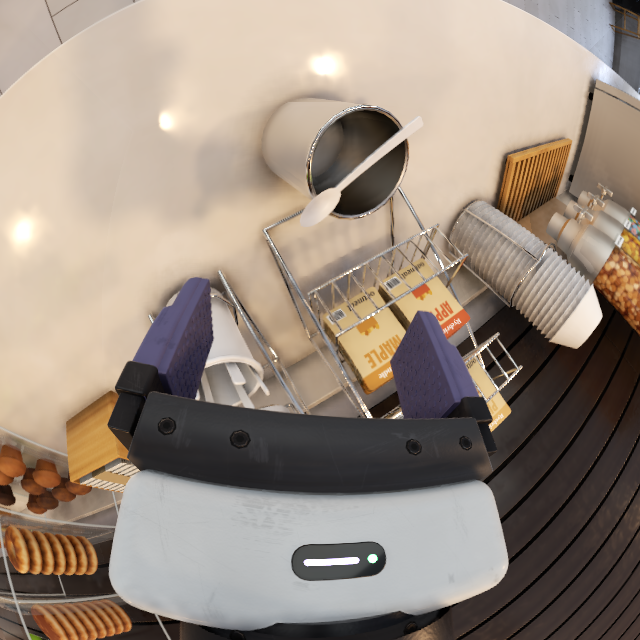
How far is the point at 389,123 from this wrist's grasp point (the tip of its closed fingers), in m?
0.197

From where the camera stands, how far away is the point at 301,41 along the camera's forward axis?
17.8cm

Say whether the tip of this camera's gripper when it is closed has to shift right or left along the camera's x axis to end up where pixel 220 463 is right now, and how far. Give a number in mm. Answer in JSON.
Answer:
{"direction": "left", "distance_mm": 17}

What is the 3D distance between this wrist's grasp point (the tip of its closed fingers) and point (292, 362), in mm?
455

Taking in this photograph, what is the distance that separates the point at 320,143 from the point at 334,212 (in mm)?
121

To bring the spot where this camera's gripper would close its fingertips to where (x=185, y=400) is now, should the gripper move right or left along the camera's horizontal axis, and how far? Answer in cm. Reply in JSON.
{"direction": "left", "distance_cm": 2.9}

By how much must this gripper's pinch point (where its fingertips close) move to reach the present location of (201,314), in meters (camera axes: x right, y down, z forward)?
(-0.043, -0.005, -0.027)

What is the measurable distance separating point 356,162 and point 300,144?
0.368 ft

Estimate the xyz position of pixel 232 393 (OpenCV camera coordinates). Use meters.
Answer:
(-0.105, 0.089, 0.316)

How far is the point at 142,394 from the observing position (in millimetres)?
64

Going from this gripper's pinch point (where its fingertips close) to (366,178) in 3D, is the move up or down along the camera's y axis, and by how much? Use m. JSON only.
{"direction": "up", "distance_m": 0.152}

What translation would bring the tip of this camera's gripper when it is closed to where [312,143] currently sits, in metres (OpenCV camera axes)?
(-0.001, -0.130, 0.042)

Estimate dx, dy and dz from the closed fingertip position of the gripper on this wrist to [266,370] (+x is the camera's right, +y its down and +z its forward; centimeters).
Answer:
(-10.4, 9.9, 41.6)

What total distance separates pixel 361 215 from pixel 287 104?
0.143 m

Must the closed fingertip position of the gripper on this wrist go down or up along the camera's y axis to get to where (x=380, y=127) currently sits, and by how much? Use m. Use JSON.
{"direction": "up", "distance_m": 0.185}

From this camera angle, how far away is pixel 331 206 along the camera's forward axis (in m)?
0.219

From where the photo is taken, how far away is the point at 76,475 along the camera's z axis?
27.6cm

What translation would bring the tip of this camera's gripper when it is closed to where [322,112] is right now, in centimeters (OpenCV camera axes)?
(0.6, -16.7, 4.6)

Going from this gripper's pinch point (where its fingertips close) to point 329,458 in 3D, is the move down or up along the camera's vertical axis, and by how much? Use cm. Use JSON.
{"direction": "down", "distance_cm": 2.9}

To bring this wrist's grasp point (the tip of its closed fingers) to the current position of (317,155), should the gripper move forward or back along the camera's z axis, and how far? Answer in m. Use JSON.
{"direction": "forward", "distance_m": 0.155}
